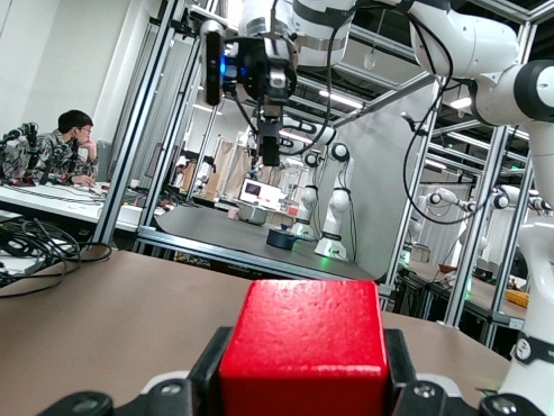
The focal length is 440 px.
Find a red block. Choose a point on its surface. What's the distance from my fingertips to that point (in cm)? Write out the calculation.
Where the fingertips would meet: pixel (308, 350), depth ≈ 16.4 cm
Red block: pixel (303, 367), depth ≈ 12.6 cm
Ahead = object depth - fingertip depth = 12.6 - 16.4 = -3.8 cm
Right of the fingertips ≈ 0.1 cm
Down from the fingertips ≈ -1.0 cm
Straight-line distance = √(ahead² + right² + down²) = √((-3.8)² + 0.1² + (-1.0)²) = 3.9 cm
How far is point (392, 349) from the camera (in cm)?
14.0
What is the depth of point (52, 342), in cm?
61.1
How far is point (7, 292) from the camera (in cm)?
74.0
